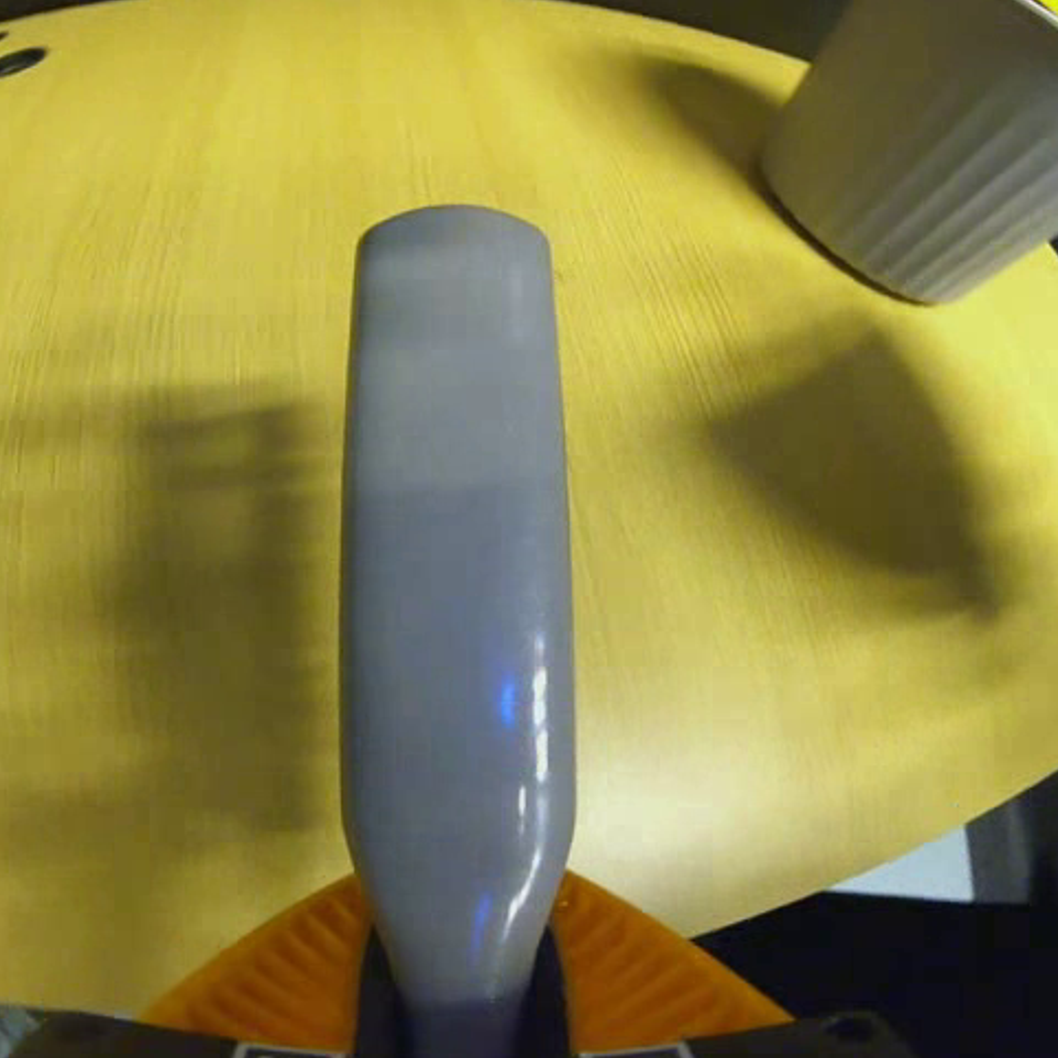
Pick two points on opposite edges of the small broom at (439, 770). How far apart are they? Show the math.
Physical size ≈ 3.6 cm
Opposite edges: (344, 770), (575, 770)
Size in the image = 575 − 344 = 231 px
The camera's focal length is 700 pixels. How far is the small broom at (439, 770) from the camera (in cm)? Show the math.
Depth = focal length × physical size ÷ size in the image = 700 × 3.6 ÷ 231 = 10.9 cm
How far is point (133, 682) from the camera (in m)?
0.210
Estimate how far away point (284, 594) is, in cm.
22.9
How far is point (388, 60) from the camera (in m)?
0.339
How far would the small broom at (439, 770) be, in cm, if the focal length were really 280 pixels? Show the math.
Depth = focal length × physical size ÷ size in the image = 280 × 3.6 ÷ 231 = 4.4 cm
